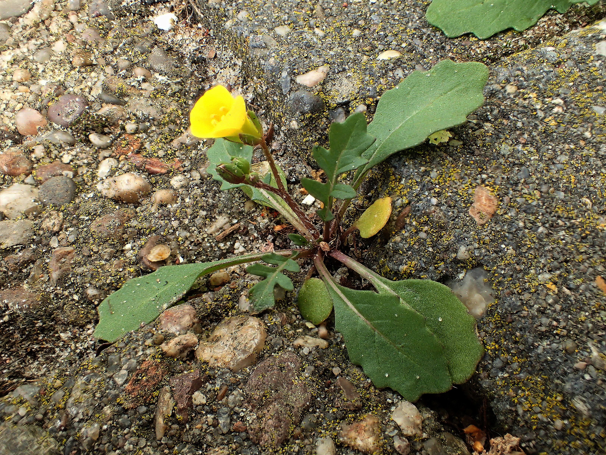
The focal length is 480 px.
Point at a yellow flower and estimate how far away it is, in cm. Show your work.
Position in the image: (221, 116)
Edge pixels: (191, 109), (260, 133)
Size in the image = √((260 − 191)² + (133 − 109)²) = 73 px
True size ≈ 1.1 cm
Distance from the camera = focal length × true size / size in the image = 480 × 1.1 / 73 = 7.2 cm
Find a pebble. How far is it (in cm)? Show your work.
Position in the image: (233, 343)
Edge pixels: (199, 360), (265, 328)
Size in the image = √((265 − 199)² + (360 − 328)²) = 73 px
True size ≈ 1.2 cm
Distance from the camera = focal length × true size / size in the image = 480 × 1.2 / 73 = 7.9 cm
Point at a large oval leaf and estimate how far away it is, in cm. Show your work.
Position in the image: (153, 296)
Edge pixels: (93, 334), (288, 250)
Size in the image = √((288 − 93)² + (334 − 250)²) = 212 px
True size ≈ 3.5 cm
Distance from the camera = focal length × true size / size in the image = 480 × 3.5 / 212 = 7.9 cm
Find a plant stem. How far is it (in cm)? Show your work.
Position in the image: (291, 206)
Edge pixels: (257, 182), (319, 233)
Size in the image = √((319 − 257)² + (233 − 182)²) = 80 px
True size ≈ 1.4 cm
Distance from the camera = focal length × true size / size in the image = 480 × 1.4 / 80 = 8.4 cm
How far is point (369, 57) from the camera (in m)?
0.099
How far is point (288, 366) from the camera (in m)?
0.076
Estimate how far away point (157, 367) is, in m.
0.076
